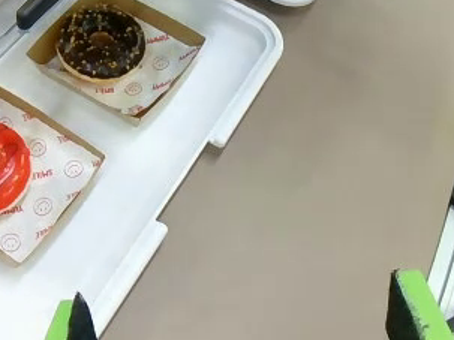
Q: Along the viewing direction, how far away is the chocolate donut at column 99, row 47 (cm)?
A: 54.7 cm
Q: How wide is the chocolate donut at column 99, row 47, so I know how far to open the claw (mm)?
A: 89 mm
